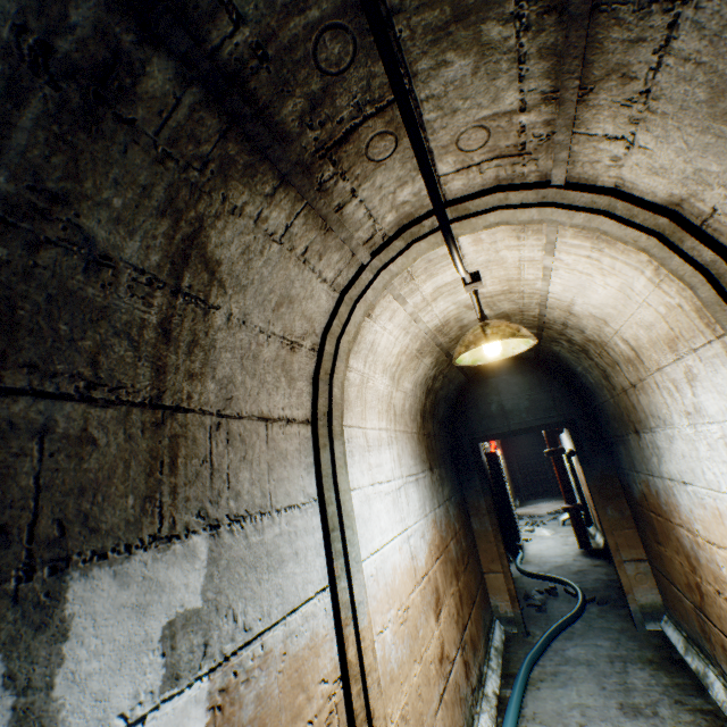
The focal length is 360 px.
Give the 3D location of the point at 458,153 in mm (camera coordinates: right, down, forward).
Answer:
(355, -784, 1360)

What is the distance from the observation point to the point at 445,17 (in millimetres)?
928

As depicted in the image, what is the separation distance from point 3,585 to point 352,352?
160 centimetres

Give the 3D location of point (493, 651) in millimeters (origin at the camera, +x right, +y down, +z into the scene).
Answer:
(1295, 2867, 3619)

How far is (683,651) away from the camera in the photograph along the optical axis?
3.16m

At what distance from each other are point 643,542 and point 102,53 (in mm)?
5181

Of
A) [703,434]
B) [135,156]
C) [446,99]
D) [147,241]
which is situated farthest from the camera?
[703,434]

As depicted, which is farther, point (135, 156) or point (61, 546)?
point (135, 156)

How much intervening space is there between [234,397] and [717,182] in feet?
5.28

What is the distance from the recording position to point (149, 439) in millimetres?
934

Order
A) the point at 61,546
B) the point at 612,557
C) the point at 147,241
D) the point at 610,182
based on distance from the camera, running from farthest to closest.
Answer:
the point at 612,557 > the point at 610,182 > the point at 147,241 > the point at 61,546

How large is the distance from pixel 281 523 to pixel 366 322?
1.15m

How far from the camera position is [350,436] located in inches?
79.5

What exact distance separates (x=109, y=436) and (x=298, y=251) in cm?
89

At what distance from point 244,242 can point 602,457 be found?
14.9 feet

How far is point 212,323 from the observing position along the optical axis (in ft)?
3.80

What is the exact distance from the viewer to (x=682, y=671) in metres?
3.01

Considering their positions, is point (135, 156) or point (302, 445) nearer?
point (135, 156)

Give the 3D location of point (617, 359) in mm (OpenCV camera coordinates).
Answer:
(1848, -29, 2646)

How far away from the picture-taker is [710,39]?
801 mm

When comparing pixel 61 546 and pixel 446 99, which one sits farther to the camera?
pixel 446 99

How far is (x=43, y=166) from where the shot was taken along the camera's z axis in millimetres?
729

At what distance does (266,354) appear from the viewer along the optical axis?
4.60 feet
